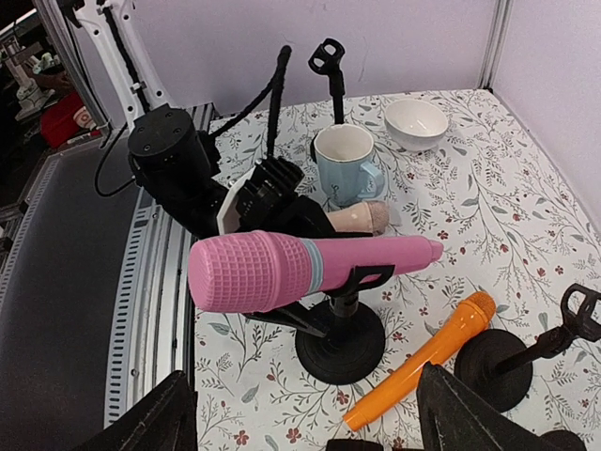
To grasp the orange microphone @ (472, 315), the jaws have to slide right.
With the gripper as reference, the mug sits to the right.
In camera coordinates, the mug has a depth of 46 centimeters.
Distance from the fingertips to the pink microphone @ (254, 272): 7 centimeters.
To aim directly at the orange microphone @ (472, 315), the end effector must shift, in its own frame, down.
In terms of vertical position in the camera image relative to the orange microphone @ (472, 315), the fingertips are further down.
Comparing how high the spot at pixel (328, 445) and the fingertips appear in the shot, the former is lower.
